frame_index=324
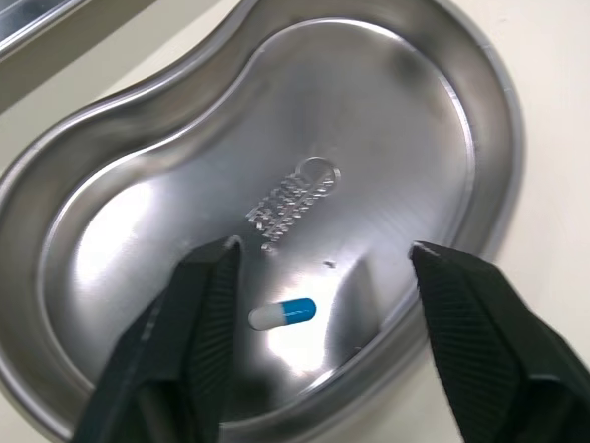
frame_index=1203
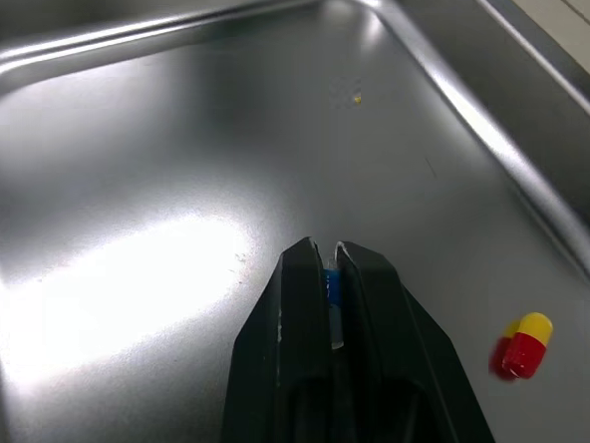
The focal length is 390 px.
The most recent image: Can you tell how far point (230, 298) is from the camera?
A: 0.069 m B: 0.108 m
B: 0.108 m
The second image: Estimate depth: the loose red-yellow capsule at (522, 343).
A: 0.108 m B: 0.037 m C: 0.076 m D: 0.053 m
A: 0.108 m
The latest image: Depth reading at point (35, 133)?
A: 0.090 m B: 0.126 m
B: 0.126 m
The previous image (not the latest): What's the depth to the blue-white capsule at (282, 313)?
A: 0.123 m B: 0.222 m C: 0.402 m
A: 0.123 m
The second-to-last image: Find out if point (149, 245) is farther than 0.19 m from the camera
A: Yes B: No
B: No
